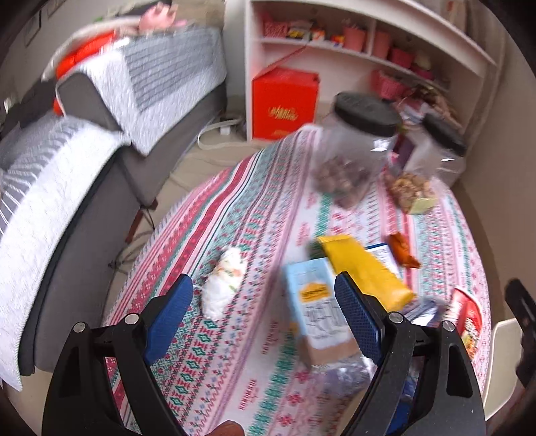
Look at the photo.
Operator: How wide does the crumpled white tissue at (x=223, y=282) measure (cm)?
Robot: About 3.7cm, judging by the image.
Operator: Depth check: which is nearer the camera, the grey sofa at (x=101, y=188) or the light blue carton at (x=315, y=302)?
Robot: Going with the light blue carton.
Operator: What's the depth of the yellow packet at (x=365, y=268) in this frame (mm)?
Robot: I'd estimate 212mm.
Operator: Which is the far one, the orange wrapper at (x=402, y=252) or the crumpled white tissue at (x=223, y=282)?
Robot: The orange wrapper is farther.
